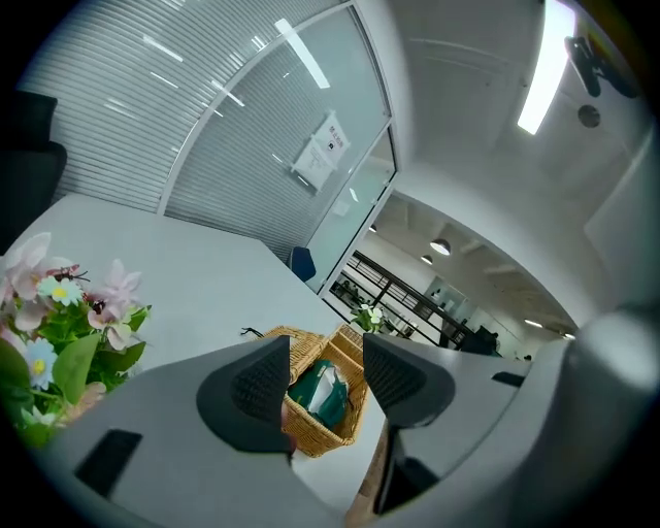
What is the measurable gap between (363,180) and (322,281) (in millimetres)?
1525

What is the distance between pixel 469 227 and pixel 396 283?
1.352 metres

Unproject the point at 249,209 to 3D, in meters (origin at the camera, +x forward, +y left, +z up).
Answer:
(0.816, 0.459, 0.296)

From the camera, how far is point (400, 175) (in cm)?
216.3

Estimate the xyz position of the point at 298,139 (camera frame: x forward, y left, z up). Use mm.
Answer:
(774, 179, 718)

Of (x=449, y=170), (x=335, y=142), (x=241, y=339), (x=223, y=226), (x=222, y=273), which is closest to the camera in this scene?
(x=241, y=339)

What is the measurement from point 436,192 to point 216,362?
108.78 inches

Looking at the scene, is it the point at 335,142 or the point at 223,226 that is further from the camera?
the point at 335,142

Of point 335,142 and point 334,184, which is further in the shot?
point 334,184

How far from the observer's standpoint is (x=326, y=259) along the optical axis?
85.28 inches

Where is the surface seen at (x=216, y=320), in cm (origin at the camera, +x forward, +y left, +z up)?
(29.1, 25.2, -13.2)

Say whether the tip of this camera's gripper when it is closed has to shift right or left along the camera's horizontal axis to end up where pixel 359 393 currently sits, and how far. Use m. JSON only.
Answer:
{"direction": "right", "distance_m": 0.051}

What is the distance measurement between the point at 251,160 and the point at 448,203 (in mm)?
2486

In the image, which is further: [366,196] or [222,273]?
[366,196]

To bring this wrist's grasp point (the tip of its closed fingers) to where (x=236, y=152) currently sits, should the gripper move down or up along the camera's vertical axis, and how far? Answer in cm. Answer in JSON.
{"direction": "up", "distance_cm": 57.1}

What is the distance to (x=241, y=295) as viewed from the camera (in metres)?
0.421

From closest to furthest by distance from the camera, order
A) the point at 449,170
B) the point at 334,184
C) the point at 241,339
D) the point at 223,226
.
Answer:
the point at 241,339, the point at 223,226, the point at 334,184, the point at 449,170

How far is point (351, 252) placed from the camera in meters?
2.344

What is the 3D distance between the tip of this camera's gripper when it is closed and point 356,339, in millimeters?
376

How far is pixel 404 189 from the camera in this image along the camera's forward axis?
216.8cm

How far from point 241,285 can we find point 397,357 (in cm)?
51.0

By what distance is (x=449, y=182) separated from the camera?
188.4cm

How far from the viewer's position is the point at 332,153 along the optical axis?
100.3cm

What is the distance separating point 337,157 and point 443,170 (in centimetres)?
204.7

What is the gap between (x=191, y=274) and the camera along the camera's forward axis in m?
0.350

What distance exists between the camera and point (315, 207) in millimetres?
1235

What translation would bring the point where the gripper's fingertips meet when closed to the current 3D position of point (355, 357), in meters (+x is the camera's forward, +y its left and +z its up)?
(0.257, -0.061, -0.198)
